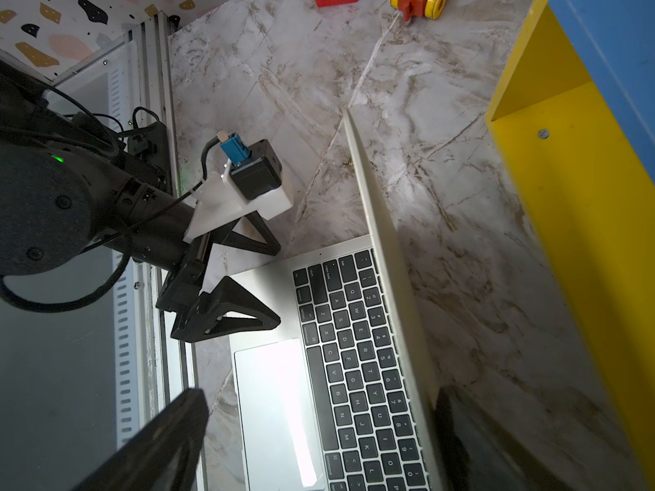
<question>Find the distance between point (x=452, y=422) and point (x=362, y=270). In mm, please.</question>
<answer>around 214 millimetres</answer>
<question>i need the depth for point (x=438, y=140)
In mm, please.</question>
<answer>around 308 millimetres</answer>
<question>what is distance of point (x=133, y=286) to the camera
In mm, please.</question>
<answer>around 389 millimetres</answer>
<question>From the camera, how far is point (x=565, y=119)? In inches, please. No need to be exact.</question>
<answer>around 10 inches</answer>
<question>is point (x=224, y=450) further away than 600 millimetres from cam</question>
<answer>no</answer>
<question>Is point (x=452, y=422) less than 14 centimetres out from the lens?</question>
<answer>yes</answer>
